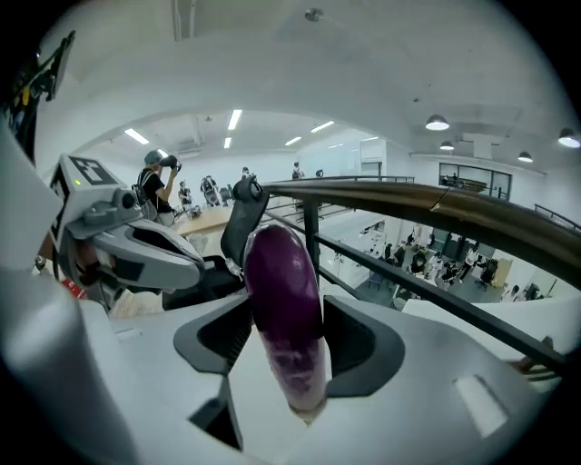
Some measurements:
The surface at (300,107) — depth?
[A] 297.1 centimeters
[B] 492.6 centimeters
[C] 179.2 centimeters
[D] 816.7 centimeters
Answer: [C]
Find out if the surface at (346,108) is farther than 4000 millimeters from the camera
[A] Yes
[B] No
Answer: [B]
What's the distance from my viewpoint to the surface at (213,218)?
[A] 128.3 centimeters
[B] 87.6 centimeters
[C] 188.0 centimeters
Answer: [A]
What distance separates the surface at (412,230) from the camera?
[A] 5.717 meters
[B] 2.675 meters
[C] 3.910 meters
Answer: [A]
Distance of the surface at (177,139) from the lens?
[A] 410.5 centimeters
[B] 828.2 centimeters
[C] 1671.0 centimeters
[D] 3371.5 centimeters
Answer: [A]
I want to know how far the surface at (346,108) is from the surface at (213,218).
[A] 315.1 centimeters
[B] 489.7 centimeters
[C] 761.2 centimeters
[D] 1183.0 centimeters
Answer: [A]
